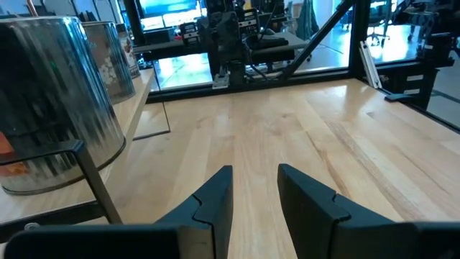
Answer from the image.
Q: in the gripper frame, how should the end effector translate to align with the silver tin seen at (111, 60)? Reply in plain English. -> 152 mm to the left and 41 mm up, then it's aligned.
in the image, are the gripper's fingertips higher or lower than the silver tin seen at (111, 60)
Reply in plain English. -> In the image, the gripper's fingertips appear lower than the silver tin seen at (111, 60).
